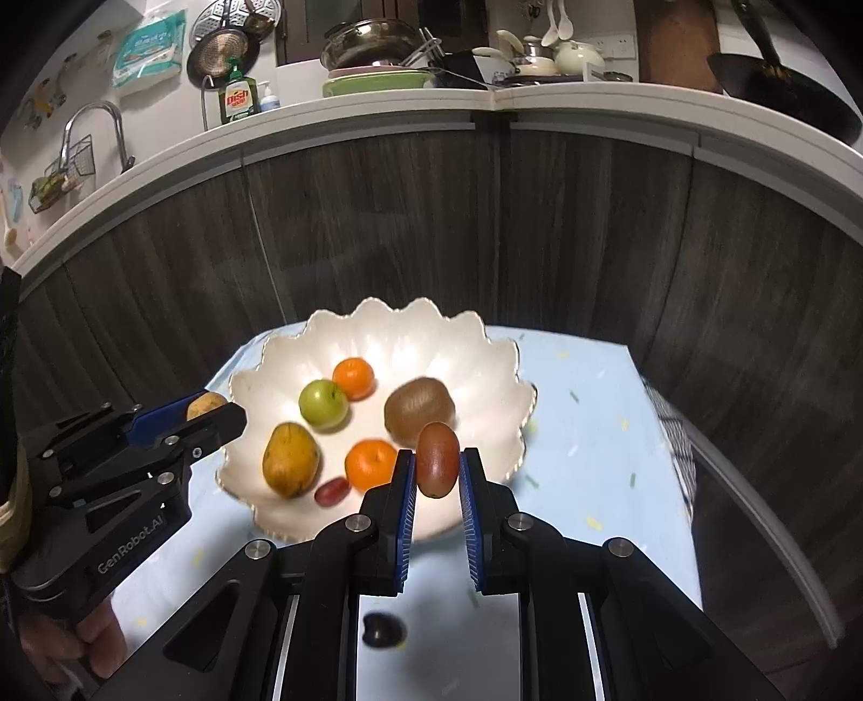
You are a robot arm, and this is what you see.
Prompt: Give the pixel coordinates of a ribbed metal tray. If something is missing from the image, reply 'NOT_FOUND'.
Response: NOT_FOUND

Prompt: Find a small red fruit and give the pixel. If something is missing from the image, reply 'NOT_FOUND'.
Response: column 330, row 492

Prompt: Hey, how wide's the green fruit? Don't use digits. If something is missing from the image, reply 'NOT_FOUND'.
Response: five centimetres

